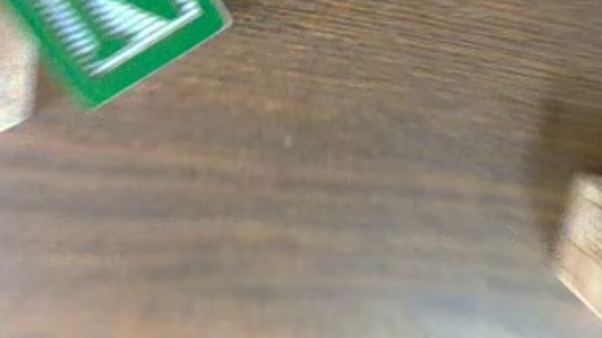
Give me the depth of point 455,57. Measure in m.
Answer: 0.151 m
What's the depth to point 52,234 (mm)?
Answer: 158 mm
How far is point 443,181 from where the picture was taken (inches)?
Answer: 6.2 in
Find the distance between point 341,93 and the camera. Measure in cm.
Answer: 15.2 cm
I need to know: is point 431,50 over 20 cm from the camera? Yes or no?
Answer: no
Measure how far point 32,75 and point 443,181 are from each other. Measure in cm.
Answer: 9.6 cm
